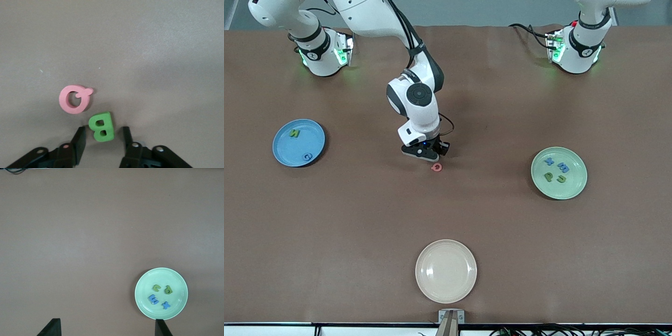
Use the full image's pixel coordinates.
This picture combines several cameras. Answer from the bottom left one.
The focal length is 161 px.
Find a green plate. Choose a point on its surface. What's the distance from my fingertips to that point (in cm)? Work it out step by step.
Where the fingertips would meet: at (107, 328), depth ≈ 16.4 cm
Green plate: at (174, 280), depth ≈ 61.2 cm
Ahead = object depth − fingertip depth = 61.2 − 16.4 = 44.8 cm
Right of the fingertips ≈ 22.6 cm
Down from the fingertips ≈ -1.1 cm
Straight-line distance = √(ahead² + right² + down²) = √(44.8² + 22.6² + (-1.1)²) = 50.2 cm
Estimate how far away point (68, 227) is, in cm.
61.9
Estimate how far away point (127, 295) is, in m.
0.627
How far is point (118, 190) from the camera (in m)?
0.611
